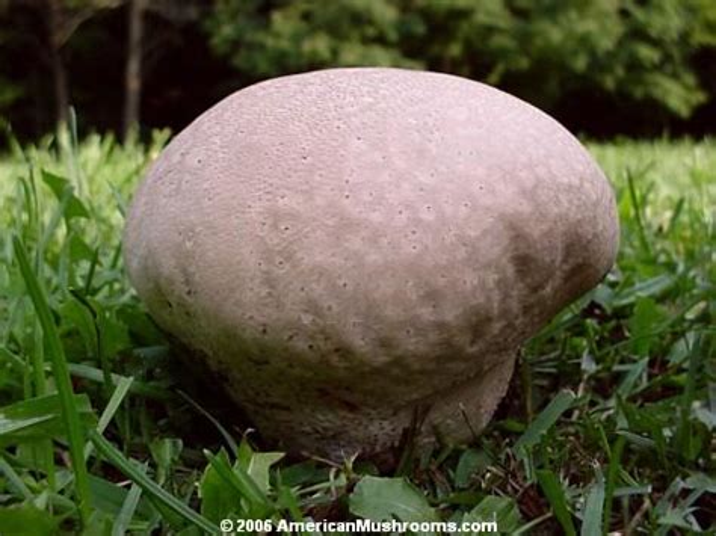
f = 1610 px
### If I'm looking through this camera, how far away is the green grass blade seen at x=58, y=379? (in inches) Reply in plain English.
The z-distance from the camera to the green grass blade seen at x=58, y=379 is 15.6 in.

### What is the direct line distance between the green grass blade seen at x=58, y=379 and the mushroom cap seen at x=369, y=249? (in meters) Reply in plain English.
The direct distance between the green grass blade seen at x=58, y=379 and the mushroom cap seen at x=369, y=249 works out to 0.087 m.

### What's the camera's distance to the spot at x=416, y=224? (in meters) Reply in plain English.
The spot at x=416, y=224 sits 0.424 m from the camera.

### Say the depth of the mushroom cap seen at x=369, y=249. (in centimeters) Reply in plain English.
The range from the camera to the mushroom cap seen at x=369, y=249 is 42.0 cm.

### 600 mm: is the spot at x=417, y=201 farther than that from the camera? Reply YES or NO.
NO.

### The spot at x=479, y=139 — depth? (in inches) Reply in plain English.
The range from the camera to the spot at x=479, y=139 is 17.4 in.

